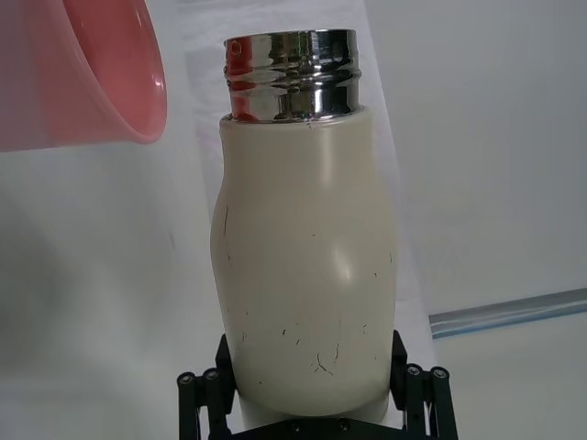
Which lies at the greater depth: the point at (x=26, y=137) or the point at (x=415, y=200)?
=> the point at (x=415, y=200)
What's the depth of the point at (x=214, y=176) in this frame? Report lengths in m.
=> 0.574 m
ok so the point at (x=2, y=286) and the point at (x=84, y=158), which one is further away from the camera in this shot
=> the point at (x=84, y=158)
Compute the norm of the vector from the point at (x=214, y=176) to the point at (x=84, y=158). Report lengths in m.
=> 0.350 m
